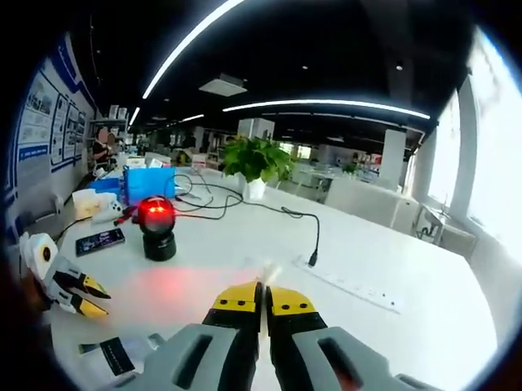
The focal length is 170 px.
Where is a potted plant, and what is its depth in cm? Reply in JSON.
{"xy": [254, 160], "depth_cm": 76.3}
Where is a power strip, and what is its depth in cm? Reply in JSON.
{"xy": [352, 284], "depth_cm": 33.2}
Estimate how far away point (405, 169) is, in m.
4.06
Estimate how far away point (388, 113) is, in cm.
321.2
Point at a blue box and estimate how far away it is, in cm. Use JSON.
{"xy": [148, 184], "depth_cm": 55.2}
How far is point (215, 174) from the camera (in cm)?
139.8
